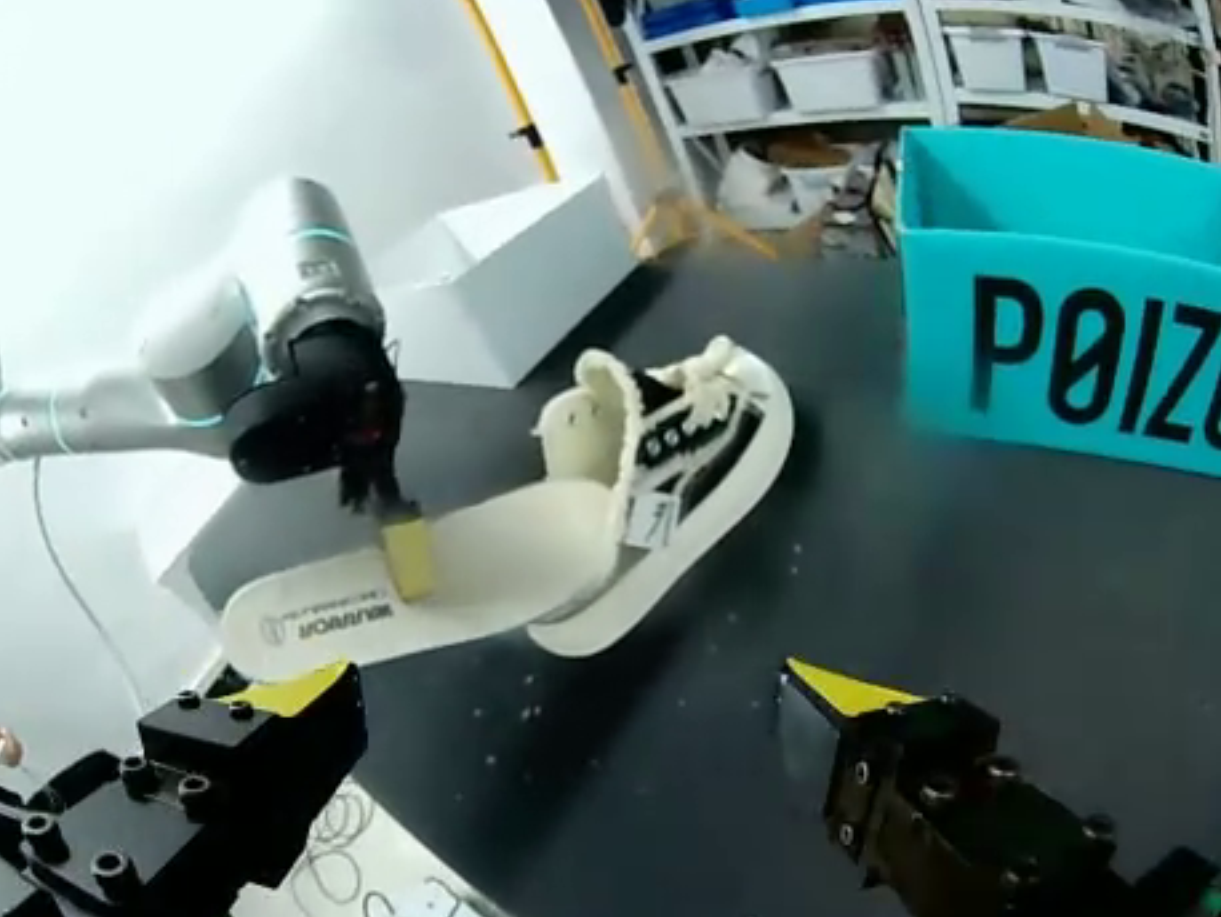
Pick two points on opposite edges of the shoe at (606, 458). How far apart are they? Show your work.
True size ≈ 13.8 cm
Edge pixels: (550, 402), (703, 555)
Size in the image = √((703 - 550)² + (555 - 402)²) = 216 px
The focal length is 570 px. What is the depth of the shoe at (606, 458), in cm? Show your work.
Depth = focal length × true size / size in the image = 570 × 13.8 / 216 = 36.4 cm
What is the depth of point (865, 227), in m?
1.492
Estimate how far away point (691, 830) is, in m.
0.233
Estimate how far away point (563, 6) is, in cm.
171.3
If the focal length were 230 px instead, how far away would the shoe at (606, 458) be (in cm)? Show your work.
Depth = focal length × true size / size in the image = 230 × 13.8 / 216 = 14.7 cm
